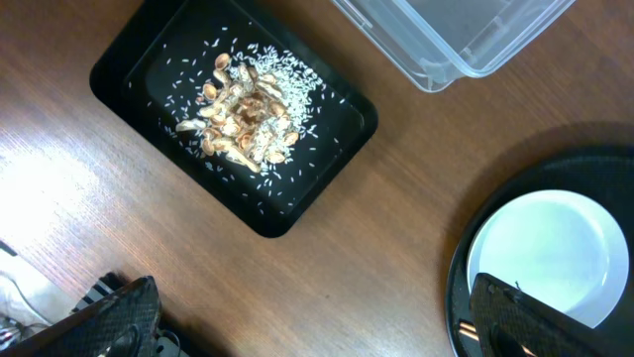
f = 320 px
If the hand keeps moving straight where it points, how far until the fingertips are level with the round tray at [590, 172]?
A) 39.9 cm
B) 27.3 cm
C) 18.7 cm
B) 27.3 cm
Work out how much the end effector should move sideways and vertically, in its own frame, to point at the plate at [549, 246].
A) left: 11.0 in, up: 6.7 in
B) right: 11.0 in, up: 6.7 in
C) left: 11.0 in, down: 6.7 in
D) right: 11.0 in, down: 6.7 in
D) right: 11.0 in, down: 6.7 in
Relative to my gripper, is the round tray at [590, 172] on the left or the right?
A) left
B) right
B) right
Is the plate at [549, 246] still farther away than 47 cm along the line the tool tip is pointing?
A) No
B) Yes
A) No
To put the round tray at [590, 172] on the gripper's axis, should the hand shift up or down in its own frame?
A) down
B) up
A) down
